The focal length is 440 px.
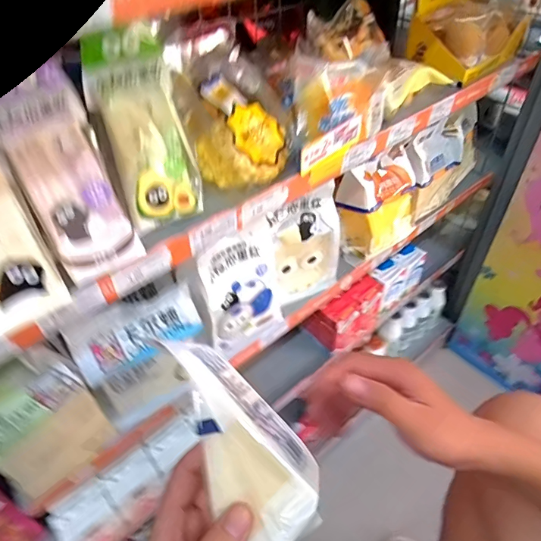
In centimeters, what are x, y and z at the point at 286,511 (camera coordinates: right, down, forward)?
(0.9, 13.4, 24.3)

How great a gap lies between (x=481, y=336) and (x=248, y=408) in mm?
1001

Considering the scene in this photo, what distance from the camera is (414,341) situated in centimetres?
110.9

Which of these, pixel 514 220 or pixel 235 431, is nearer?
pixel 235 431

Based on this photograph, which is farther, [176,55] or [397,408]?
[176,55]

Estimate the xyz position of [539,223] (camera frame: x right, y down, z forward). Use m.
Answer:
(0.533, -0.094, 0.871)

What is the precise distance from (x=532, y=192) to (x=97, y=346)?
823mm

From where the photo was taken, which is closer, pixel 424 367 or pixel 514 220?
pixel 514 220

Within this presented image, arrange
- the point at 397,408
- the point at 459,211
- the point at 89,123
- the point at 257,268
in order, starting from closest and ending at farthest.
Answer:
1. the point at 397,408
2. the point at 89,123
3. the point at 257,268
4. the point at 459,211

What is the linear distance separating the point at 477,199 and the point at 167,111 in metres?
0.90

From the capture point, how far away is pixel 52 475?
45.5 cm

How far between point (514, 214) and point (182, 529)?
87.3cm

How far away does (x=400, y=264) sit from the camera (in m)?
0.85

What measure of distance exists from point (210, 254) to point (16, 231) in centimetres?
20.7

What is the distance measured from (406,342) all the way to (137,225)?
86.4 cm

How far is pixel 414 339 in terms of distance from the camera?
3.636ft

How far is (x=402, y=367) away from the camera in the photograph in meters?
0.36

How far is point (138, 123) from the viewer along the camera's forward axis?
1.250 feet

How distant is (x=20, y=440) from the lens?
0.41 meters

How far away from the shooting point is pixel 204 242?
41.1 cm

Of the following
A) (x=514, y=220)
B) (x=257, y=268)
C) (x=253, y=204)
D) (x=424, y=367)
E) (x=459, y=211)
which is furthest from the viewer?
(x=424, y=367)

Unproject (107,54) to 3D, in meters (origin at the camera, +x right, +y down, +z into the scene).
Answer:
(-0.130, -0.173, 0.351)

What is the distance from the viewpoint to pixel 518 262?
3.078 ft
